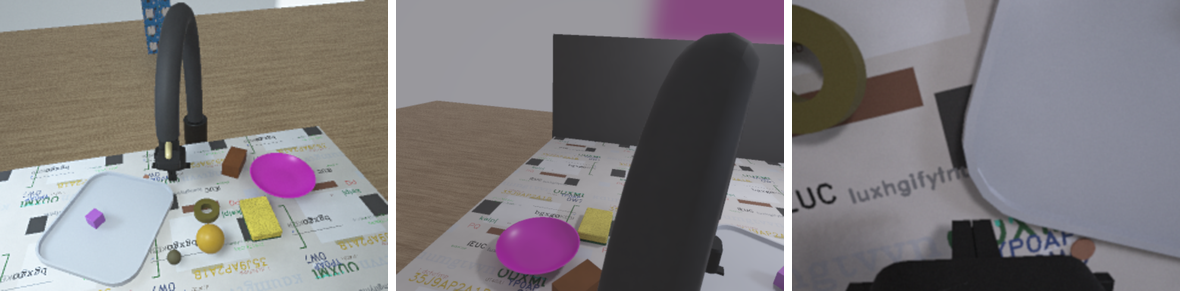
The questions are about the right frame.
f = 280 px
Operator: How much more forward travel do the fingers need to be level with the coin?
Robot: Along where the gripper points, the separation between its tips and the coin is 1.2 inches.
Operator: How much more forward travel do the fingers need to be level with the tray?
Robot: Along where the gripper points, the separation between its tips and the tray is 1.1 inches.
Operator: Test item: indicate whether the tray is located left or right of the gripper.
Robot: To reach the tray, the hand has to go right.
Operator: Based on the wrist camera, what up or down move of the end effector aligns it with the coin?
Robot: On the wrist cam picture, the coin is away from where the fingers aim, vertically, by 1.5 inches down.
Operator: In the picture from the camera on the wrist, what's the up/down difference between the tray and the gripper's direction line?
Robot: In the end effector frame, the vertical misalignment between the approach axis and the tray is 3.6 inches up.
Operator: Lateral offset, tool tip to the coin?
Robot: The left/right gap between the gripper fingers and the coin measures 3.5 inches to the right.
